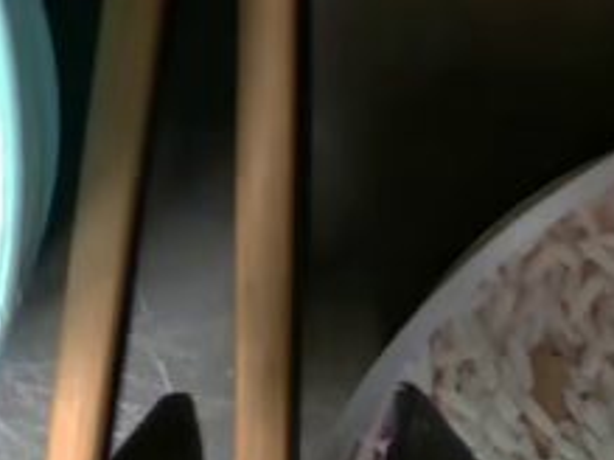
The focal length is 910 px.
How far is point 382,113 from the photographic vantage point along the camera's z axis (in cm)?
12.0

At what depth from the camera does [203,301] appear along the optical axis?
0.126 metres

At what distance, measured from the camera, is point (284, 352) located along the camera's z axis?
0.413ft

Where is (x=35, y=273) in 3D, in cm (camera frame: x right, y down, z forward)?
(-3.8, 0.6, 12.6)

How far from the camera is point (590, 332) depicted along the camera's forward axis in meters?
0.113

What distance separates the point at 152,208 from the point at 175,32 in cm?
2.4

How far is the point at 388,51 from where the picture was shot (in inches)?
4.66

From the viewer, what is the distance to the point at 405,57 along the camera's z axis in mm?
118

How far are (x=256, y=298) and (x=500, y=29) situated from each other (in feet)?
0.158

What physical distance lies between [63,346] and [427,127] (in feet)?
0.189

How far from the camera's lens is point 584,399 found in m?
0.114

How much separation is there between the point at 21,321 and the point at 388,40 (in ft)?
0.209

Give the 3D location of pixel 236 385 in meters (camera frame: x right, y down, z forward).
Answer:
(-0.010, 0.021, 0.127)

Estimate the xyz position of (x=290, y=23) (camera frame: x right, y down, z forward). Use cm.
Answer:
(-0.2, -2.7, 11.7)

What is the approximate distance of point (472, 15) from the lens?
0.384 feet

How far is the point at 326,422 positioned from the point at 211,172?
38 millimetres

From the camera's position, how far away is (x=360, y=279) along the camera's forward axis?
0.410 feet

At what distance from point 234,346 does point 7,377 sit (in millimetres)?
33
